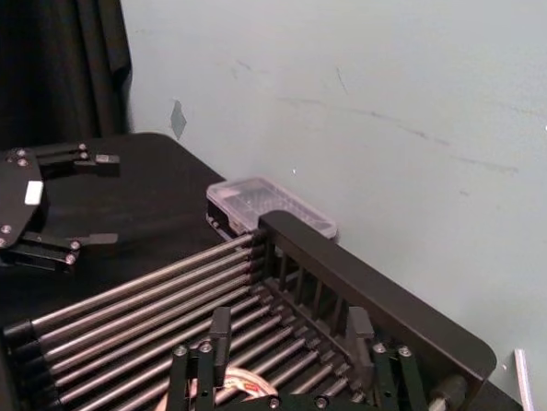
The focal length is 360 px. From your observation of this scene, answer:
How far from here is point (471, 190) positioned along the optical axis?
11.40 inches

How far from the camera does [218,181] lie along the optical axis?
2.017 ft

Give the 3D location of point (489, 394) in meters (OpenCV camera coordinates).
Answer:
(0.181, 0.159, 0.296)

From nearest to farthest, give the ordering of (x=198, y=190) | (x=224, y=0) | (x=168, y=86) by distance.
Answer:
(x=224, y=0)
(x=198, y=190)
(x=168, y=86)

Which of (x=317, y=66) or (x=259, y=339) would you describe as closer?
(x=259, y=339)

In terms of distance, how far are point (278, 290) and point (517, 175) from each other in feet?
0.744

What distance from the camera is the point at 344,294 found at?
28.0cm

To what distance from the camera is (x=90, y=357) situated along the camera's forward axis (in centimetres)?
27.0

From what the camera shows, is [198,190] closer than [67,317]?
No

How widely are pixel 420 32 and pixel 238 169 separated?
34.9cm

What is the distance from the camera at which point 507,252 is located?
279 mm

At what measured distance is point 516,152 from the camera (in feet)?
0.846

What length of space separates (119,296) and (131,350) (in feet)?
0.180

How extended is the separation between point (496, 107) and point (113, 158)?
0.302 metres

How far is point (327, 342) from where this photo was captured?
12.47 inches

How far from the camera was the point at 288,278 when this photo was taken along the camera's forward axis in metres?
0.360

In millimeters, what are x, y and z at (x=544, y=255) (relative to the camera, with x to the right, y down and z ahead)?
(198, 37, 259)

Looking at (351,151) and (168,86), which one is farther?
(168,86)

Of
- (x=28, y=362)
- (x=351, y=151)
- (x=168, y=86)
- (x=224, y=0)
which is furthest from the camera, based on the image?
(x=168, y=86)

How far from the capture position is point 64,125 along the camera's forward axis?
2.899 feet

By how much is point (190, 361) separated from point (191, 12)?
0.584 meters

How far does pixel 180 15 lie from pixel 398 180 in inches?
19.33

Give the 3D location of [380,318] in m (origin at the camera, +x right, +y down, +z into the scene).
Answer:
(0.077, 0.081, 0.256)
